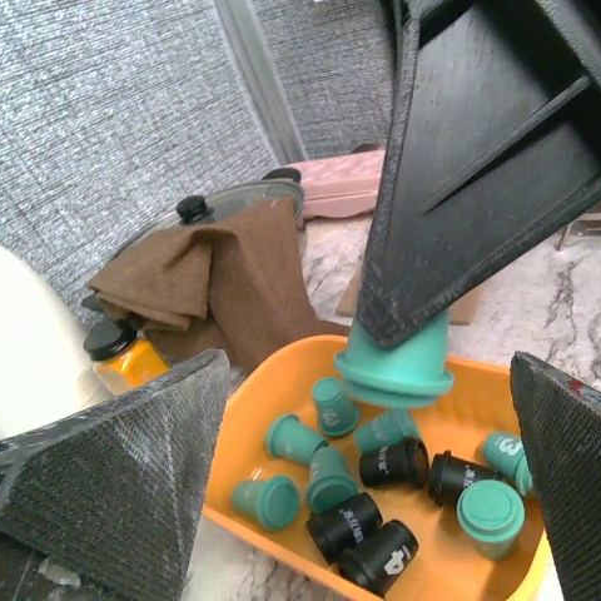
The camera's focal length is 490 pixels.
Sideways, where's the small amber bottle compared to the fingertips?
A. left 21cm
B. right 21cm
A.
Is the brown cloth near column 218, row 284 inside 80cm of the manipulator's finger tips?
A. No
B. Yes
B.
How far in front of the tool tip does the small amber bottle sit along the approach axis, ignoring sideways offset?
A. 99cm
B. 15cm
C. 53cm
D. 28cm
B.
